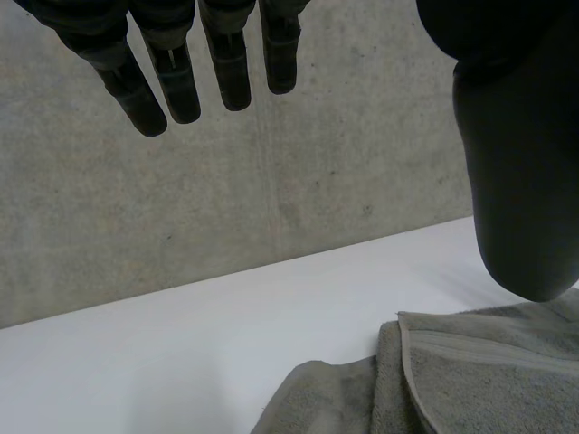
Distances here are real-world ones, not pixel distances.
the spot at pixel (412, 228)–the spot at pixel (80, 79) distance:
729 millimetres
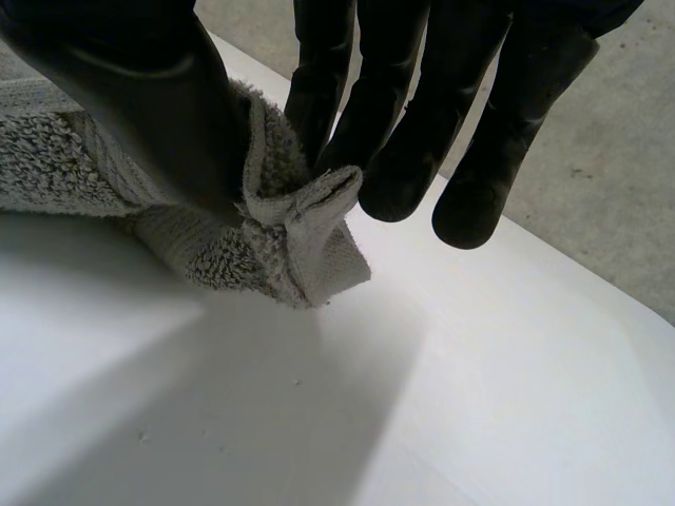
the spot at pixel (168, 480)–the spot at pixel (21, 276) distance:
92 millimetres
